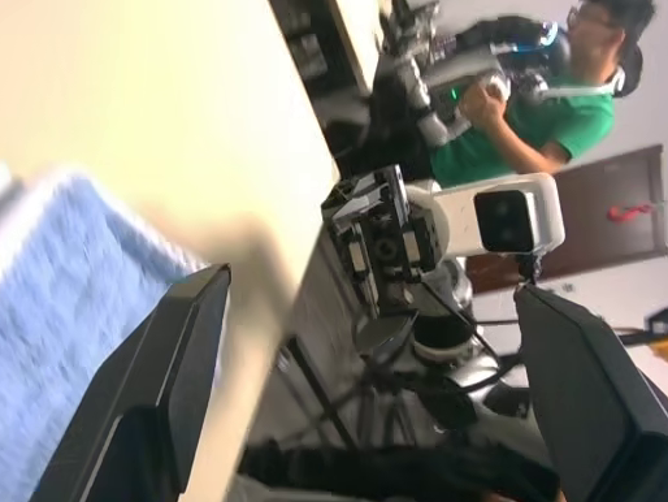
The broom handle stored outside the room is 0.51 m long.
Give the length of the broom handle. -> 0.51 m
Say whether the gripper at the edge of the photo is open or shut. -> The gripper is open, with its two fingers wide apart.
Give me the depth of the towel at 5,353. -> approx. 193 mm
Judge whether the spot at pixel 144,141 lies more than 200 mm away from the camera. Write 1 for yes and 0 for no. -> 1
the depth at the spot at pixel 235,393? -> approx. 350 mm
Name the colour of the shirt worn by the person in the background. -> The person's shirt is green.
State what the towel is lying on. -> The table
